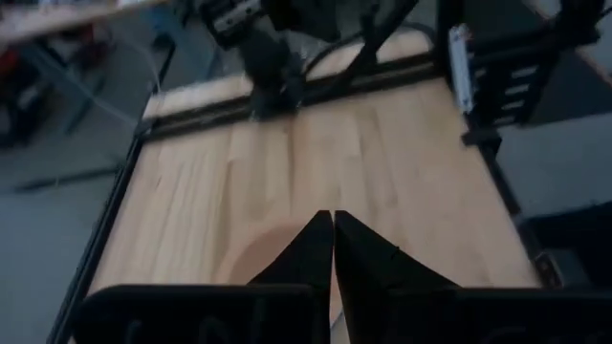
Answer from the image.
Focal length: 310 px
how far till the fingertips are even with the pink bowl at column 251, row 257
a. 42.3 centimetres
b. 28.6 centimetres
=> b
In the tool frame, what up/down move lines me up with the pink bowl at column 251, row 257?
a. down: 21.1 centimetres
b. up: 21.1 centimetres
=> a
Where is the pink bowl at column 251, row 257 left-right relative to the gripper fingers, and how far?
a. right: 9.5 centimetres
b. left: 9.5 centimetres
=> b
